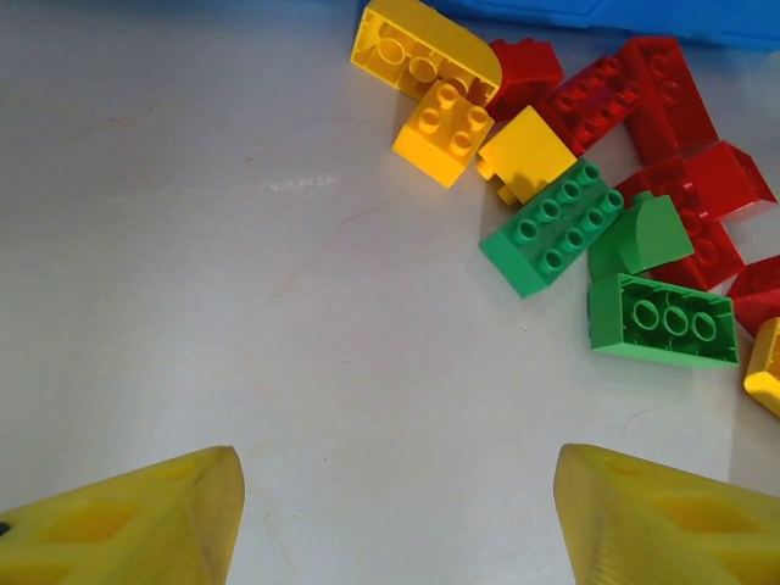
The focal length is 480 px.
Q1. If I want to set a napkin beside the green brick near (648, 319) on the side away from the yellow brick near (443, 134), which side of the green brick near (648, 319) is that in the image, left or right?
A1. right

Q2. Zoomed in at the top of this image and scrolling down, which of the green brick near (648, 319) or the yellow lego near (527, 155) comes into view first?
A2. the yellow lego

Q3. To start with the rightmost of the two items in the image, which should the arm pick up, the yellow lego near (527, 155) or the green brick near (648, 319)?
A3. the green brick

